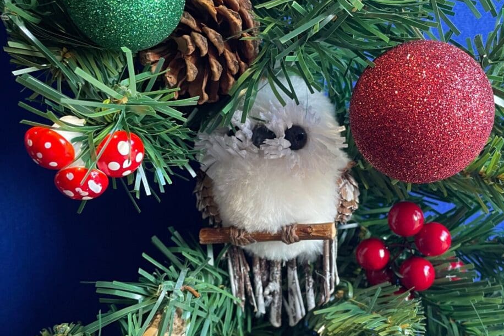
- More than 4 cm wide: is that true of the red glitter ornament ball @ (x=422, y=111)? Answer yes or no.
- Yes
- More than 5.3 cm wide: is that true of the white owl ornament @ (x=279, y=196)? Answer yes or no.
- Yes
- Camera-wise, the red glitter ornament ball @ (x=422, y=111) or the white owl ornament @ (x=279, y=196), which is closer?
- The red glitter ornament ball
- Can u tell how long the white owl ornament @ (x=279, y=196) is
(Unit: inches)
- 4.7 in
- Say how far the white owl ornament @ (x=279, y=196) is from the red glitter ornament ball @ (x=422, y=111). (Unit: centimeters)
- 9.4 cm
